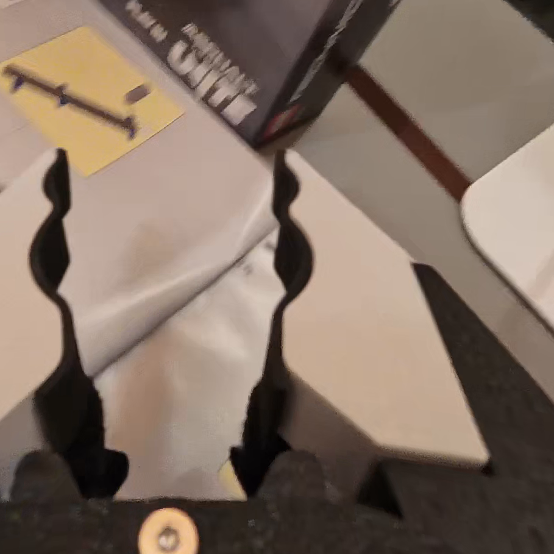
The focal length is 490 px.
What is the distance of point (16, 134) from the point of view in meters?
0.203

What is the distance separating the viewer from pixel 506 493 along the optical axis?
0.068 m

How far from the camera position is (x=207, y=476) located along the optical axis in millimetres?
191

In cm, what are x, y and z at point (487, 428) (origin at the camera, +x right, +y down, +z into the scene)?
(2.6, 1.9, 7.5)

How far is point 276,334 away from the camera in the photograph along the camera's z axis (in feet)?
0.267

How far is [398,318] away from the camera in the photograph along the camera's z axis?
8.7 cm

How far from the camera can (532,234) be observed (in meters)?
0.294

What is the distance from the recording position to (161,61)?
0.246 metres

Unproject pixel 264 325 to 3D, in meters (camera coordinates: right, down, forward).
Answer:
(-0.008, 0.019, 0.219)

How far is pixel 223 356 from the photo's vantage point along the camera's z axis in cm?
20.8

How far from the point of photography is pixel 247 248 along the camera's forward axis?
220mm
